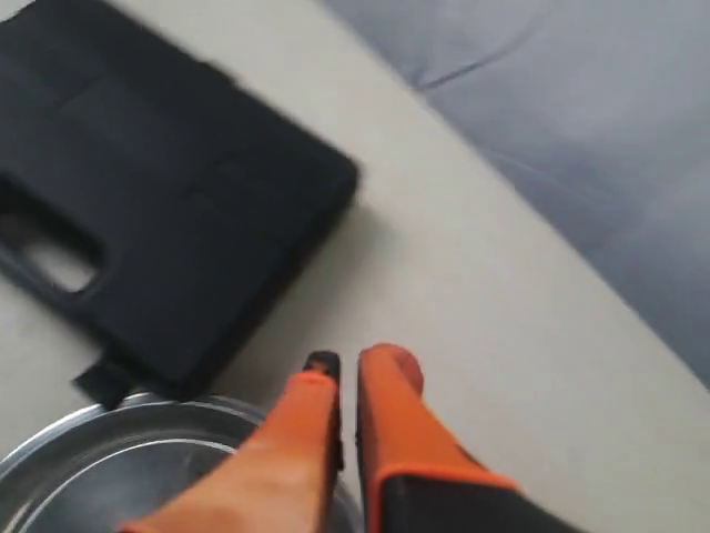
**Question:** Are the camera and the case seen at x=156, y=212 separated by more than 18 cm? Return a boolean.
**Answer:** True

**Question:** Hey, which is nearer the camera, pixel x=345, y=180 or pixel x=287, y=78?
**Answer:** Pixel x=345, y=180.

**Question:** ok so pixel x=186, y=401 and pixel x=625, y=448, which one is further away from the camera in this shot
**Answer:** Pixel x=625, y=448.

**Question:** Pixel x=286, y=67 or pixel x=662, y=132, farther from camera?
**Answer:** Pixel x=286, y=67.

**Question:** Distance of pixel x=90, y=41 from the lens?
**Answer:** 40.0 cm.

